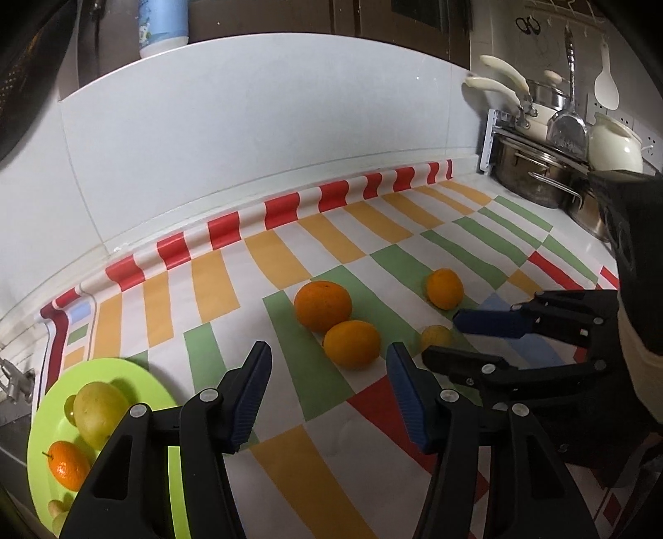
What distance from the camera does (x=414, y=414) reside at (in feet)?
0.238

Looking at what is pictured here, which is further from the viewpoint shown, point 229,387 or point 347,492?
point 347,492

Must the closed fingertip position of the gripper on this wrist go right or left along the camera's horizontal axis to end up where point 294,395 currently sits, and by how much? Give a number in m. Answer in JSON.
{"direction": "left", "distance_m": 0.022}

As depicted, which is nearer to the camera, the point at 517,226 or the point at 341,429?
the point at 341,429

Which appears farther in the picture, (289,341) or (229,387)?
(289,341)

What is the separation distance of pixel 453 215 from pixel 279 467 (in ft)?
1.176

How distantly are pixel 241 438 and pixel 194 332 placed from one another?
0.504ft

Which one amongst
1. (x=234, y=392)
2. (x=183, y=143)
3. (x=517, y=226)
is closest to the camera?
(x=234, y=392)

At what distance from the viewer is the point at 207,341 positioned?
187 mm

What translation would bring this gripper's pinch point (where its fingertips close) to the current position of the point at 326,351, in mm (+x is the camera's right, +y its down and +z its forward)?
(-1, 10, 31)

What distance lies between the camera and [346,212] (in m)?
0.334

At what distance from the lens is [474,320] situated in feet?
0.507

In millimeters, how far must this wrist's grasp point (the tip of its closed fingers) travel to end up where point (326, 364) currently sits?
48

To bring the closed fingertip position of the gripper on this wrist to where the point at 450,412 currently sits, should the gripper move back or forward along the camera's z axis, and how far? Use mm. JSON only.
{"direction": "back", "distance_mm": 66}

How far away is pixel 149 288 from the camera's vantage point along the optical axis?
23.7 cm

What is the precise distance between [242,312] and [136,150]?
0.684 ft

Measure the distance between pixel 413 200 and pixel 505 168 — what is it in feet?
0.944

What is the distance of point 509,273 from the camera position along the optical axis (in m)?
0.233

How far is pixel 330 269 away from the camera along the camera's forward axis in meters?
0.247

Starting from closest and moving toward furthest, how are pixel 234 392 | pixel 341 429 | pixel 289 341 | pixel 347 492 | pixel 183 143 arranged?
pixel 234 392
pixel 347 492
pixel 341 429
pixel 289 341
pixel 183 143

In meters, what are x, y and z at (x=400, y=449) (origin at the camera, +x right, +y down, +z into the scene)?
(0.042, 0.100, 0.124)

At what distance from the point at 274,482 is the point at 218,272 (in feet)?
0.678

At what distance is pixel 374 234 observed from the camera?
0.959 feet

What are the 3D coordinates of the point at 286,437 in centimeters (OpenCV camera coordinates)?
(-2.6, 9.5, 13.3)

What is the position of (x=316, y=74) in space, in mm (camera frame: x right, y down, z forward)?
(-15, -251, 232)

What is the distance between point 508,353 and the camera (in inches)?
6.42

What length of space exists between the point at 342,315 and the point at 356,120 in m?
0.276
